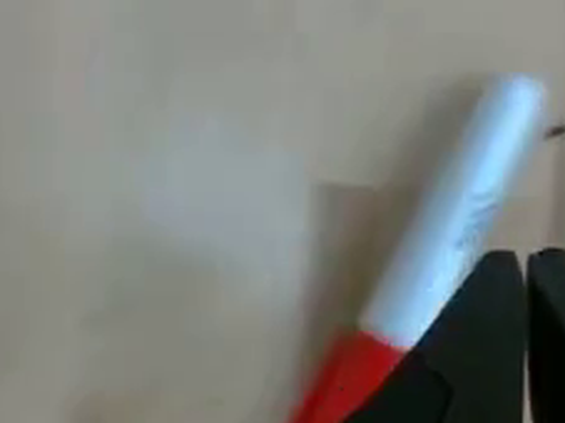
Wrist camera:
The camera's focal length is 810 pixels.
How far does the spot at <140, 190> lie from the point of view of this shot? (Unit: cm) Digits only.
14.7
the depth at the spot at <90, 245>? (Unit: cm) Digits only.
14.8
In this picture, how far from the camera is the spot at <63, 16>? (Unit: cm) Digits only.
14.8
how far between the spot at <372, 369> and the spot at <83, 299>
(Unit: cm) Digits only.
5.0
What is the distance between the camera and the spot at <372, 369>? (Unit: cm) Digits only.
14.0
Estimate the camera's range to the spot at <83, 299>. (Unit: cm) Digits only.
14.8
Tell me how far it is between the spot at <63, 16> and the spot at <135, 232>. (Unit: cm) Digits only.
3.9
distance the spot at <90, 245> and the spot at <140, 190>
(Unit: cm) Digits only.
1.2
